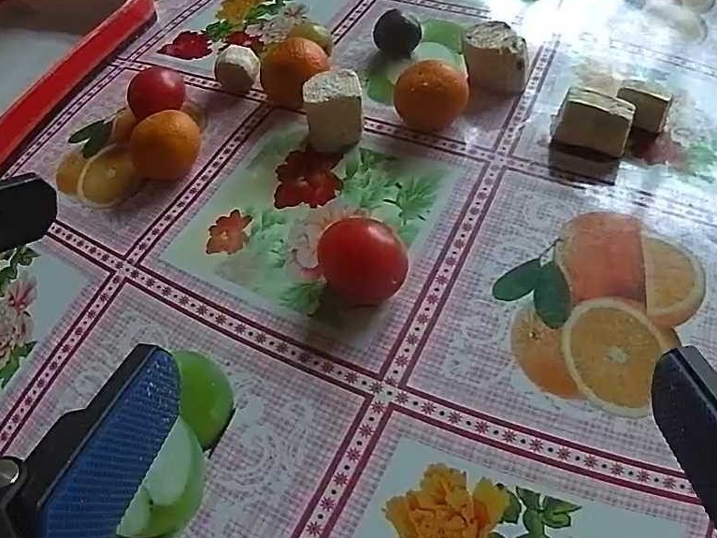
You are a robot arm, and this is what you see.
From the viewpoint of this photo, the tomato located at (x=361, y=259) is 0.196 metres away.
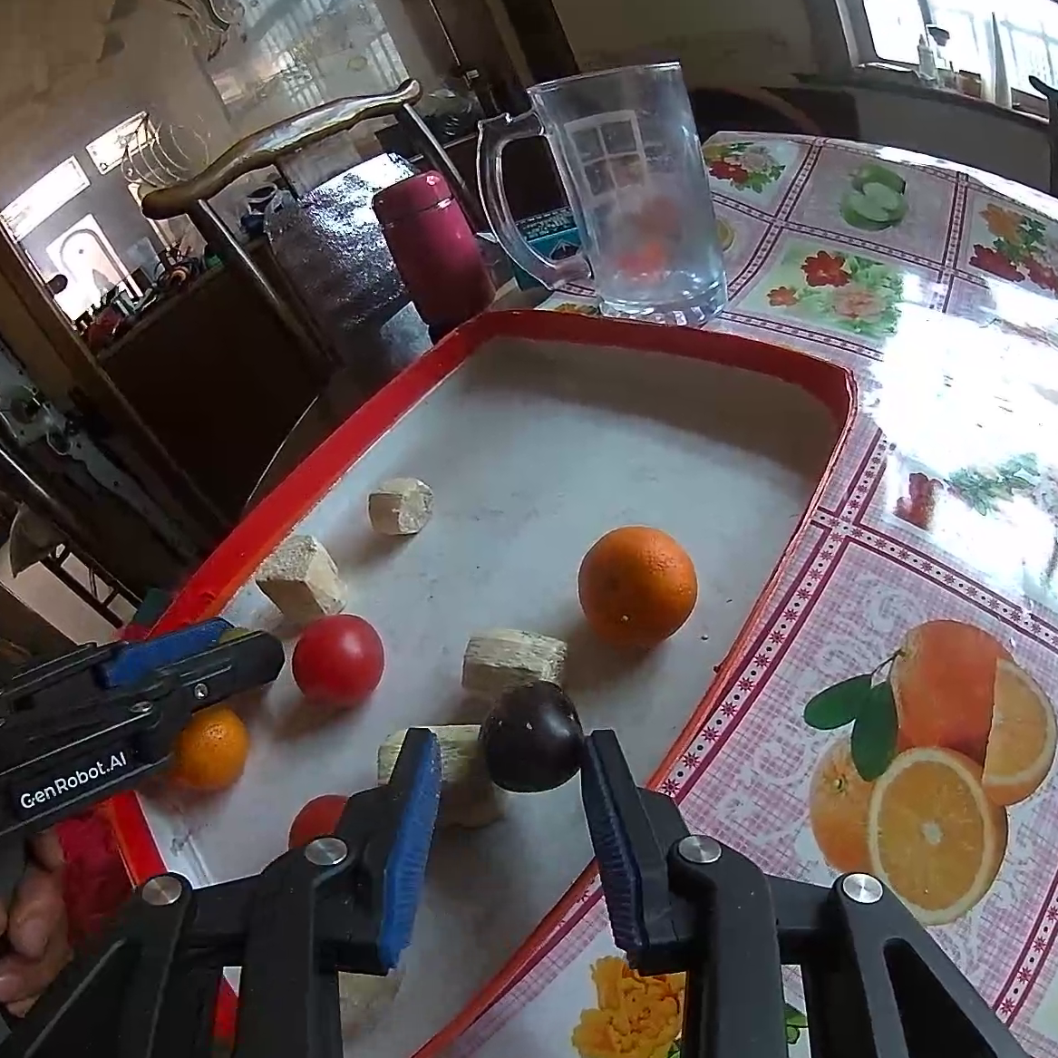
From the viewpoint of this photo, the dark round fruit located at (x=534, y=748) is 0.124 metres away.
